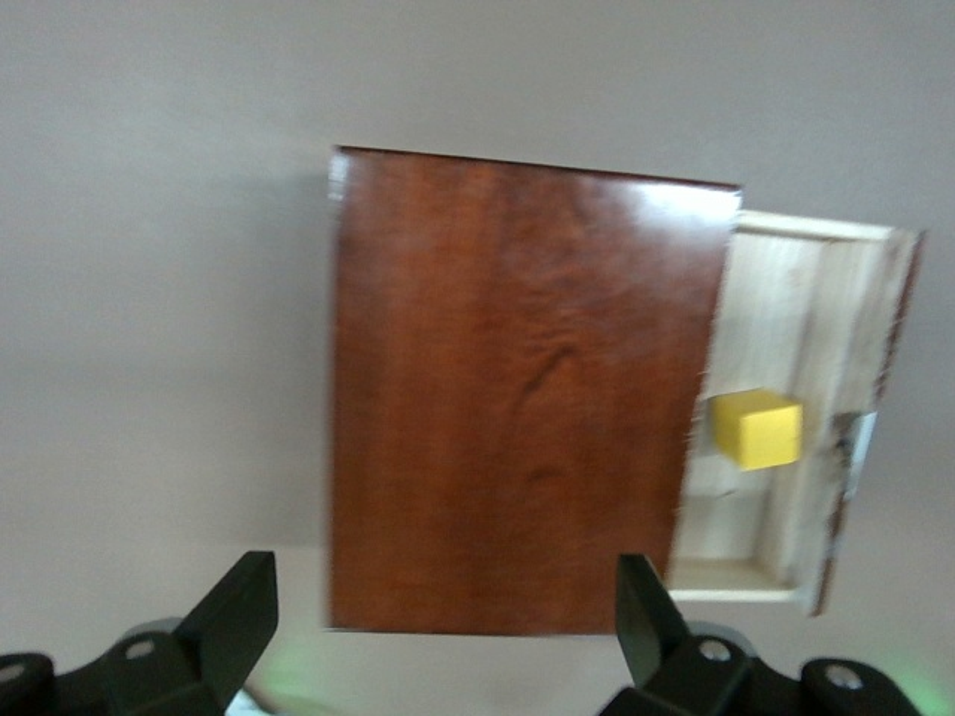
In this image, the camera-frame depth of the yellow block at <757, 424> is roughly 18.0 in.
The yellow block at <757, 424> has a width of 2.7 in.
